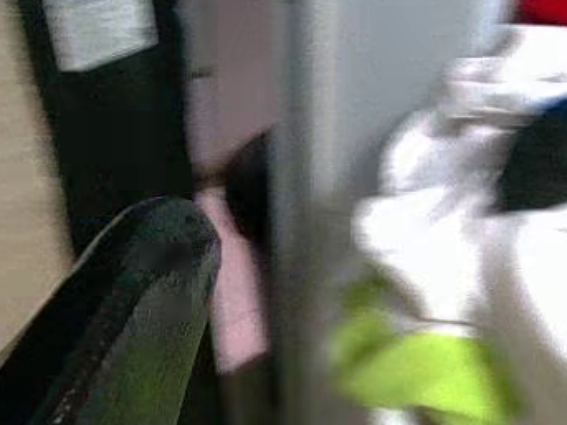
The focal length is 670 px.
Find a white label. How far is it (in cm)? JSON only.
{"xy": [103, 23], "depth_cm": 43.5}
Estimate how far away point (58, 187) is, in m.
0.441
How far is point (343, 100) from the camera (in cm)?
52.0
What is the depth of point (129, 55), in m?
0.456
